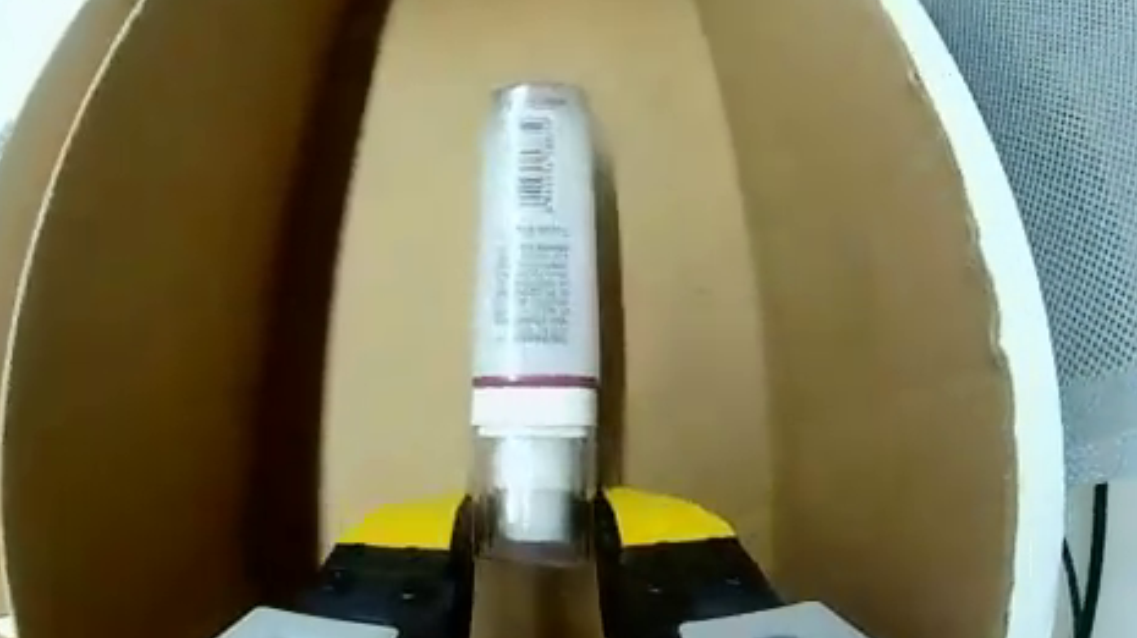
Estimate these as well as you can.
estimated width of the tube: 1 in.
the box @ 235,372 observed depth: 5 in.
